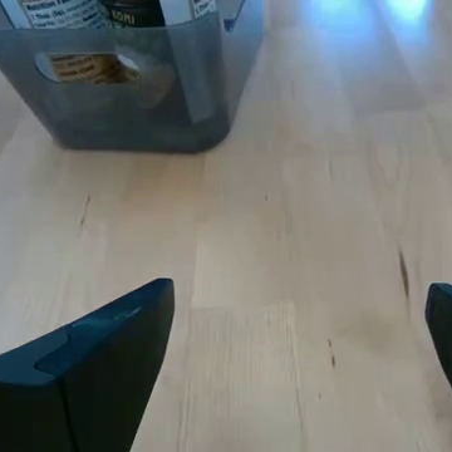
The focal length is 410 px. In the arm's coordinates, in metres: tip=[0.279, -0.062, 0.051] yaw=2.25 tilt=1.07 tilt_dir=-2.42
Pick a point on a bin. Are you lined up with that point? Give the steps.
Bin: at (117, 75)
Going straight down, the gripper lands at: (295, 385)
Offset right in the picture ≈ -0.086 m
Offset up in the picture ≈ 0.148 m
Picture right, in the arm's axes = (cos(yaw), sin(yaw)) = (cos(2.25), sin(2.25)) = (-0.628, 0.778)
Picture up, in the arm's axes = (-sin(yaw), cos(yaw)) = (-0.778, -0.628)
Move = offset right × picture right + offset up × picture up = -0.086 × (-0.628, 0.778) + 0.148 × (-0.778, -0.628) = (-0.061, -0.160) m
Goal = tip + move = (0.279, -0.062) + (-0.061, -0.160) = (0.218, -0.222) m
Length of the move = √((-0.061)² + (-0.160)²) = 0.171 m
Lined up (within 0.02 m)? 0.171 ≥ 0.02, so no
